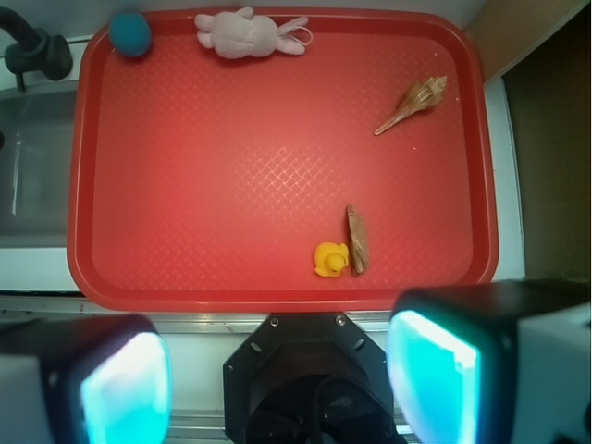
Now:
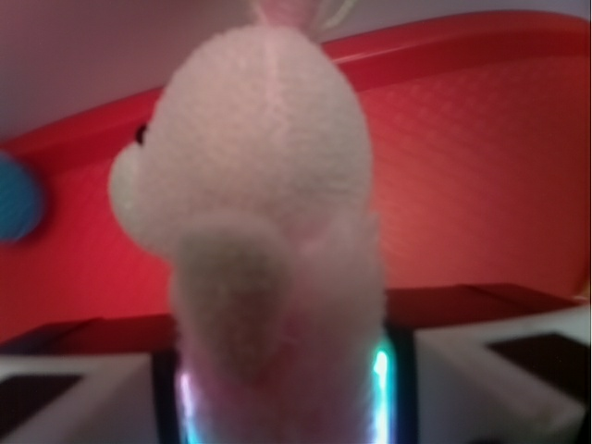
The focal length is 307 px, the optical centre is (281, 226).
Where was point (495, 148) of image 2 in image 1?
[361, 69]
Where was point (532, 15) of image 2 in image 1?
[397, 15]
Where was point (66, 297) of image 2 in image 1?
[154, 85]
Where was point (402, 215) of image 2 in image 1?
[312, 85]
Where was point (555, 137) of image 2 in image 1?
[392, 72]
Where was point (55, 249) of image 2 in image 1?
[153, 63]
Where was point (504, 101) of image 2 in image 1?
[372, 51]
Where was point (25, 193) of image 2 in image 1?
[149, 33]
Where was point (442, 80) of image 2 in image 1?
[347, 36]
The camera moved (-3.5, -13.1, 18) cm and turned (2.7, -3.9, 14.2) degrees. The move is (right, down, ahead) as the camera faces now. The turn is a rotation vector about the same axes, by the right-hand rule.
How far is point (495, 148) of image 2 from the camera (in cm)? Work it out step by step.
Match in image 1: (361, 69)
Lens distortion: too large to triangulate
Estimated depth: about 13.5 cm
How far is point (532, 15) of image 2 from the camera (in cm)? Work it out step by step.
Match in image 1: (397, 15)
Lens distortion: too large to triangulate
Estimated depth: about 12.8 cm
